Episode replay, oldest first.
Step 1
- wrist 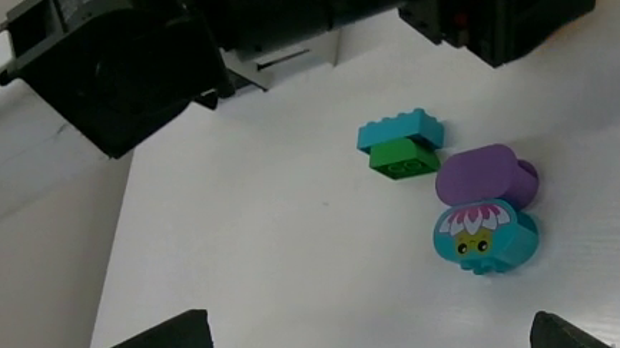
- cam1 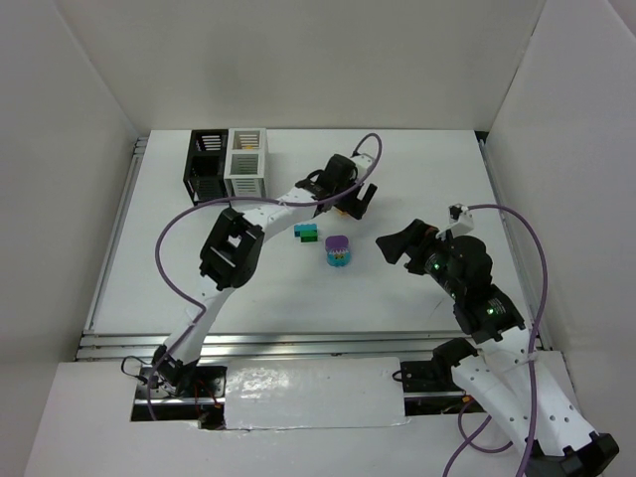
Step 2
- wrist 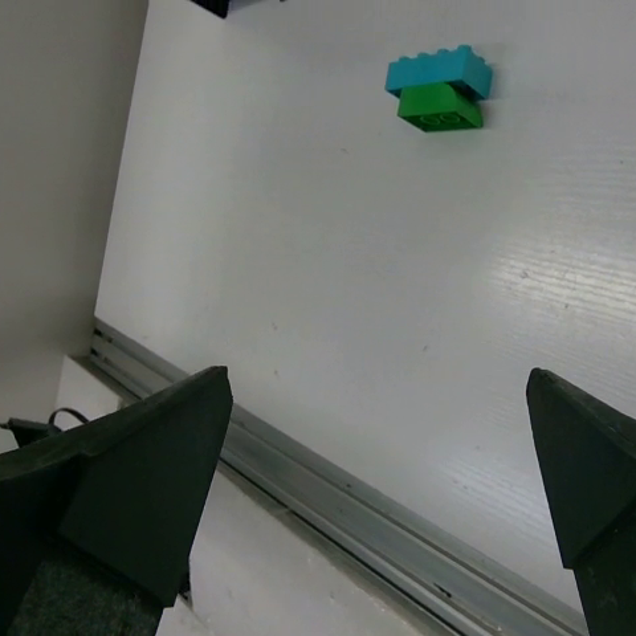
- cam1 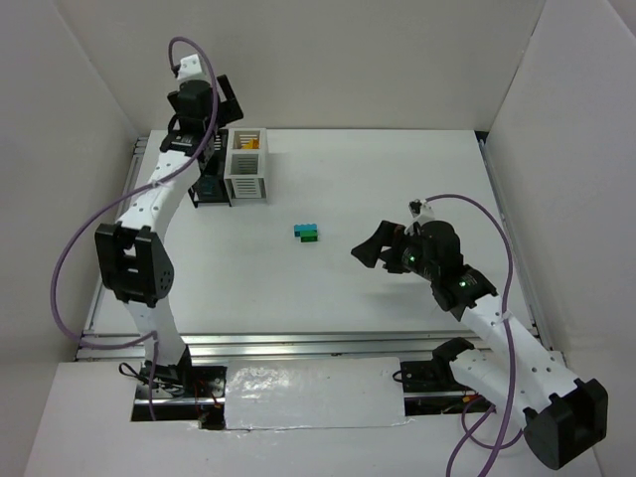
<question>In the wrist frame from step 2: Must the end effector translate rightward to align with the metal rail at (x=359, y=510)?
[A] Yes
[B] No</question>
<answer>[B] No</answer>
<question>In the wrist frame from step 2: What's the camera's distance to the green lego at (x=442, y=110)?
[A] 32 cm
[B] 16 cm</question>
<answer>[A] 32 cm</answer>
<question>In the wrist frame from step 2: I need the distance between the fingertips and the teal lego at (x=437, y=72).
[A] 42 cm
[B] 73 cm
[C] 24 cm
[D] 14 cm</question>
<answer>[C] 24 cm</answer>
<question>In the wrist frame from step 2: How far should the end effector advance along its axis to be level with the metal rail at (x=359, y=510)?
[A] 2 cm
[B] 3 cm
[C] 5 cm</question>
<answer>[C] 5 cm</answer>
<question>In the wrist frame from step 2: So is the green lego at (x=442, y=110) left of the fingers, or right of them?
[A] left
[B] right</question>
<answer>[B] right</answer>
